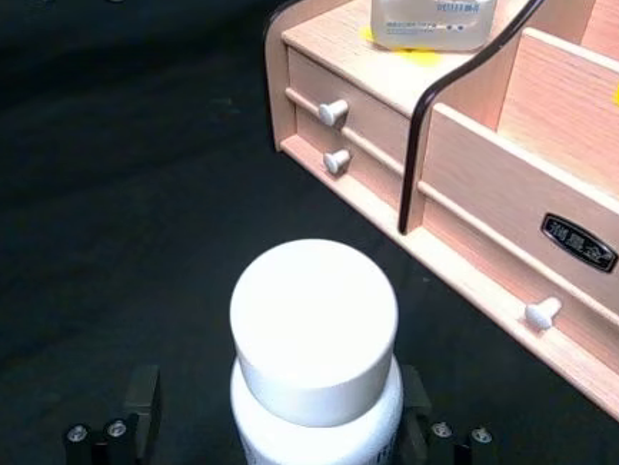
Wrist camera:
Relative to the camera, the black table at <9, 221> sits at a depth of 33.9 centimetres.
Between pixel <608, 311> and the white bottle at <318, 332>, the object deeper in the scene is pixel <608, 311>.
The image puts pixel <255, 155> at a depth of 37.2 centimetres.
The distance from the black table at <9, 221> to the white bottle at <318, 332> is 29.4 centimetres.
